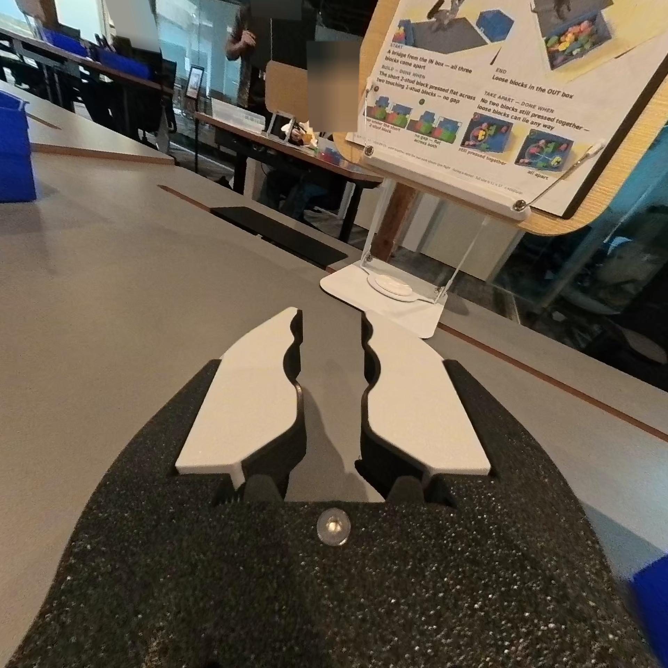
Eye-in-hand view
- the spot at pixel (192, 94) depth estimate: 3.06 m.
- the spot at pixel (23, 51) minus the spot at pixel (98, 380) depth: 2.28 m.
- relative depth the spot at pixel (114, 48) wrt the spot at pixel (339, 273): 2.17 m.
- depth to the spot at pixel (178, 120): 4.38 m.
- the spot at pixel (604, 323) range from camera: 0.69 m.
- distance between the spot at pixel (114, 48) and the spot at pixel (98, 380): 4.07 m.
- direct distance the spot at pixel (23, 51)–the spot at pixel (604, 323): 4.54 m.
- distance between the spot at pixel (339, 273) and the spot at pixel (192, 94): 3.97 m.
